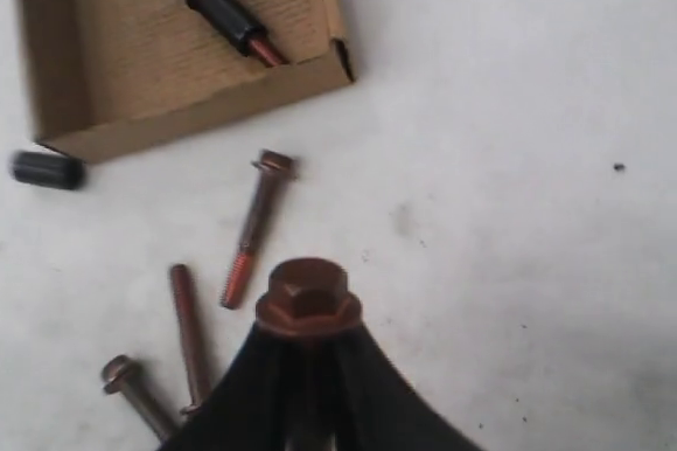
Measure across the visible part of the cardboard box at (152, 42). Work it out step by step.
Physical size ~ 14.8 cm
Edges: (26, 58), (343, 19)
Apparent size = sqrt((343 - 26)**2 + (58 - 19)**2) = 319 px
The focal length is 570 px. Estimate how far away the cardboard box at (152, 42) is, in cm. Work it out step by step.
Depth = focal length * physical size / apparent size = 570 * 14.8 / 319 = 26.4 cm
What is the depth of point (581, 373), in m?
0.208
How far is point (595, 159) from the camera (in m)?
0.218
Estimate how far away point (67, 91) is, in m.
0.275
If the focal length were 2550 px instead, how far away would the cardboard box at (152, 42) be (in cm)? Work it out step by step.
Depth = focal length * physical size / apparent size = 2550 * 14.8 / 319 = 118.3 cm
